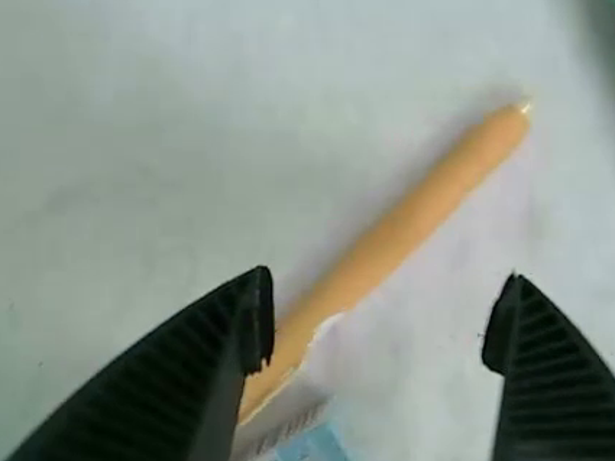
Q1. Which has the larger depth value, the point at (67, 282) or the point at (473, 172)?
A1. the point at (67, 282)

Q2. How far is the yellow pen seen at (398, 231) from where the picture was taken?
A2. 16.6 centimeters

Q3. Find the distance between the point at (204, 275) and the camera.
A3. 18.2 centimeters

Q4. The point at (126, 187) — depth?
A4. 18.1 centimeters

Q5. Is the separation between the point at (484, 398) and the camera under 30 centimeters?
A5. yes

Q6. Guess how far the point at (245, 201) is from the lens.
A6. 17.8 centimeters

